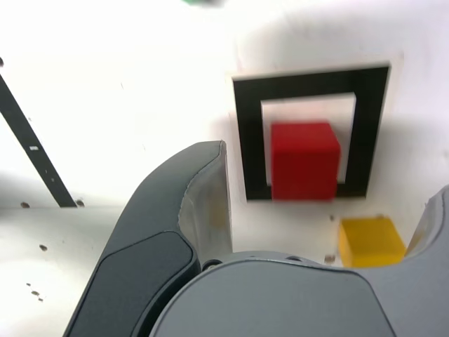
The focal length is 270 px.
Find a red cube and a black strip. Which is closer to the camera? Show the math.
Red cube: pixel (304, 147), depth ≈ 16.4 cm
Black strip: pixel (11, 111), depth ≈ 21.8 cm
Compare the depths: 16.4 < 21.8
Closer to the camera: red cube
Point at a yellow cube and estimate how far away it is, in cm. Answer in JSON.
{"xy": [370, 242], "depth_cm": 21.3}
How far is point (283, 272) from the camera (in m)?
0.058
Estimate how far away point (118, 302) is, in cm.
6.0
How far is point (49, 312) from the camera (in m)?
0.412
